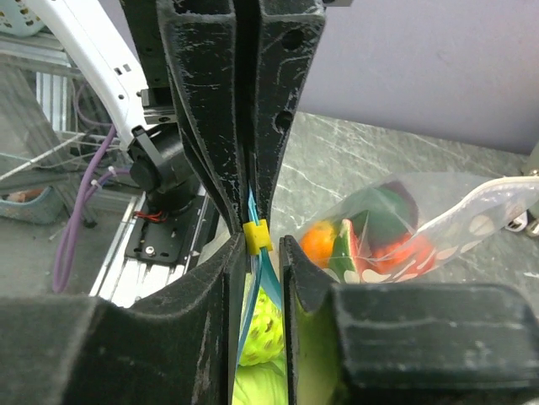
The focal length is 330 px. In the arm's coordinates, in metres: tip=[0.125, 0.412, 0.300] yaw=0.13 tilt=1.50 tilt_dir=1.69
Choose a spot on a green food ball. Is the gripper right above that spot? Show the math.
Green food ball: at (264, 343)
Spot straight below the gripper: (269, 237)
Offset right in the picture ~ 0.012 m
Offset up in the picture ~ -0.021 m
Picture right, in the arm's axes = (cos(yaw), sin(yaw)) = (cos(0.13), sin(0.13)) = (0.992, 0.130)
Picture up, in the arm's axes = (-sin(yaw), cos(yaw)) = (-0.130, 0.992)
Move = offset right * picture right + offset up * picture up = 0.012 * (0.992, 0.130) + (-0.021) * (-0.130, 0.992) = (0.015, -0.019) m
Goal = tip + move = (0.125, 0.412) + (0.015, -0.019) = (0.140, 0.393) m
Distance to move = sqrt(0.015**2 + (-0.019)**2) = 0.024 m
Lined up (within 0.02 m)? 0.024 >= 0.02, so no
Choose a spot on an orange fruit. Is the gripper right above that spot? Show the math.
Orange fruit: at (317, 240)
Spot straight below the gripper: (269, 237)
Offset right in the picture ~ 0.085 m
Offset up in the picture ~ 0.120 m
Picture right, in the arm's axes = (cos(yaw), sin(yaw)) = (cos(0.13), sin(0.13)) = (0.992, 0.130)
Picture up, in the arm's axes = (-sin(yaw), cos(yaw)) = (-0.130, 0.992)
Move = offset right * picture right + offset up * picture up = 0.085 * (0.992, 0.130) + 0.120 * (-0.130, 0.992) = (0.069, 0.130) m
Goal = tip + move = (0.125, 0.412) + (0.069, 0.130) = (0.194, 0.542) m
Distance to move = sqrt(0.069**2 + 0.130**2) = 0.147 m
Lined up (within 0.02 m)? 0.147 >= 0.02, so no
